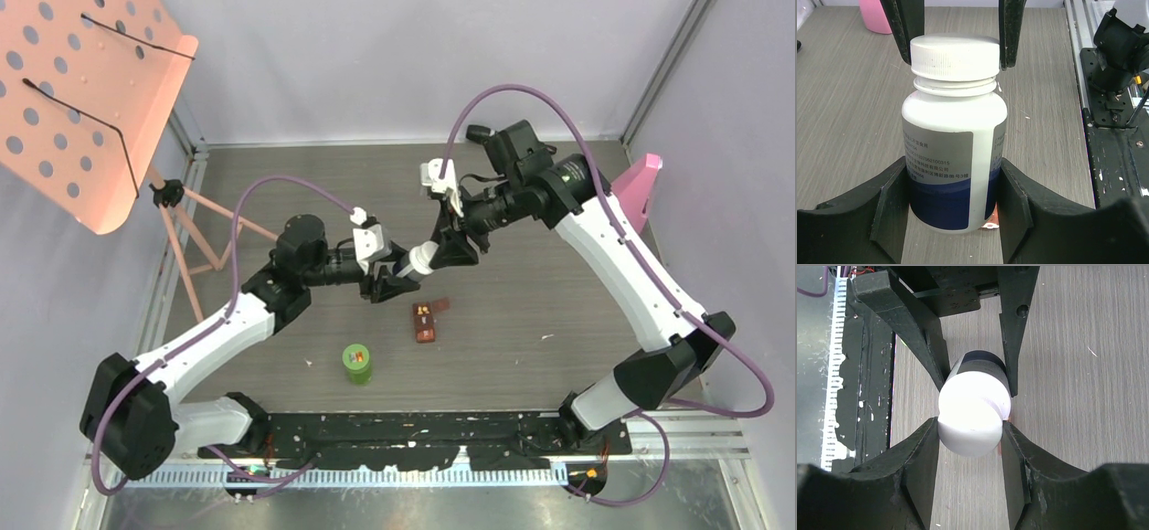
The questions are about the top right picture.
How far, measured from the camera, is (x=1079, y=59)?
20.44 inches

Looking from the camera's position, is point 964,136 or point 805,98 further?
point 805,98

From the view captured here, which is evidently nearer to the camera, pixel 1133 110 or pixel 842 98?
pixel 1133 110

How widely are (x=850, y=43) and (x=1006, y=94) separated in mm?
417

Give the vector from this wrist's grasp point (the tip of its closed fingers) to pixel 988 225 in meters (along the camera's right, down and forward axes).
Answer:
(0.034, 0.113, 0.185)

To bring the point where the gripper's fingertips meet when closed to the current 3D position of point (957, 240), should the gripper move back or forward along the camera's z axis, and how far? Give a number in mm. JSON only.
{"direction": "forward", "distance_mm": 186}

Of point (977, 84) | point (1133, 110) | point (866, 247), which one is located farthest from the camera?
point (1133, 110)

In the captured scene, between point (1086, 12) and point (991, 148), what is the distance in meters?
0.648

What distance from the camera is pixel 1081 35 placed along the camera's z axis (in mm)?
560

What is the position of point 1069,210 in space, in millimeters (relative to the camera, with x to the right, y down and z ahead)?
(26, 21, 66)

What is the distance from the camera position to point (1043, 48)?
0.543m

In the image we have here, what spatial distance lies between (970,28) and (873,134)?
35.5cm

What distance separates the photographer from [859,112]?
45.9 centimetres

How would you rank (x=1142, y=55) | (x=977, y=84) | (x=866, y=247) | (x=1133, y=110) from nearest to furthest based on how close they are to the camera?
1. (x=866, y=247)
2. (x=977, y=84)
3. (x=1142, y=55)
4. (x=1133, y=110)

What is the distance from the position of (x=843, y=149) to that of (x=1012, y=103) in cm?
32.7

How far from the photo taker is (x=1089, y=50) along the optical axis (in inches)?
20.51

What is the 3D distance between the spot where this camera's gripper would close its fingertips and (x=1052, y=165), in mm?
286

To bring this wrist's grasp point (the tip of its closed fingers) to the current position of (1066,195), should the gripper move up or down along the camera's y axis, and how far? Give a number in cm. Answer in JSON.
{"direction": "down", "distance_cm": 7.7}

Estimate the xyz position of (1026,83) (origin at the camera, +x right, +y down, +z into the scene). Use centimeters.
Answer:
(10.6, -9.9, 49.0)

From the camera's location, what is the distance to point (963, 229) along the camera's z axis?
0.393 ft

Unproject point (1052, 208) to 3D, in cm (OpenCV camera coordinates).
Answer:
(2.3, 2.2, 7.0)

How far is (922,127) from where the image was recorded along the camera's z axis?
94 millimetres

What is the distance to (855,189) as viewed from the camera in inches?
3.49

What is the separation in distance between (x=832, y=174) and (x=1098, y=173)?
0.436 metres

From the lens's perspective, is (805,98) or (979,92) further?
(805,98)

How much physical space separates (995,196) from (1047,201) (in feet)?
0.159

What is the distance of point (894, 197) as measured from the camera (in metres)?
0.102
